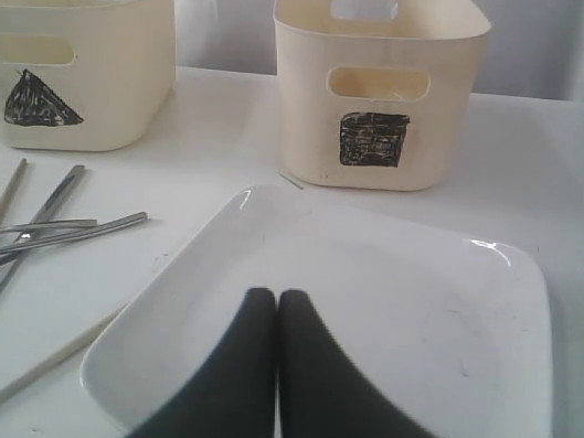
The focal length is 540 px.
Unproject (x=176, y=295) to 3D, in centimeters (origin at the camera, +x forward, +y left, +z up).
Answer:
(37.4, 7.9, -5.2)

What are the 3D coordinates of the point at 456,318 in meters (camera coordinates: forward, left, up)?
(0.372, -0.109, -0.065)

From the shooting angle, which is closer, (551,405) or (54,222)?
(551,405)

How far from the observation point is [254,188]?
1.525 feet

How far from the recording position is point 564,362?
347mm

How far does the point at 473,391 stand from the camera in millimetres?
326

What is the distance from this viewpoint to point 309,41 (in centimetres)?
41.0

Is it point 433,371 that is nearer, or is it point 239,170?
point 433,371

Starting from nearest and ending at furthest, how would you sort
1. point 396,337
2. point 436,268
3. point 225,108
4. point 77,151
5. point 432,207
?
point 396,337 → point 436,268 → point 432,207 → point 77,151 → point 225,108

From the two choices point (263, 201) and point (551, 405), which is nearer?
point (551, 405)

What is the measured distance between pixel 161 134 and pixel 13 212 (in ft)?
0.63

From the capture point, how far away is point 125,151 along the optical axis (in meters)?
0.56

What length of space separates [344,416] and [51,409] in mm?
283

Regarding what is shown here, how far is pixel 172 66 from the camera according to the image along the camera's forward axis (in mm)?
702

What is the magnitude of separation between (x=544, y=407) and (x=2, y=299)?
1.125ft

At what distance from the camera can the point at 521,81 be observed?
2.454 feet

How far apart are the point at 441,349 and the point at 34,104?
1.388 feet

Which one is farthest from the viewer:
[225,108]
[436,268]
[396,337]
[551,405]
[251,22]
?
[251,22]

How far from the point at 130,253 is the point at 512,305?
27.8cm

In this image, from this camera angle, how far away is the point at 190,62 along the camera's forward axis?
2.733 feet

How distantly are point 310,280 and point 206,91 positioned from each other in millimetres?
412

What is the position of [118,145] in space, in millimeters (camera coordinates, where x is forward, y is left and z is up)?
(563, 182, 78)

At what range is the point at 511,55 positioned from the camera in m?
0.73
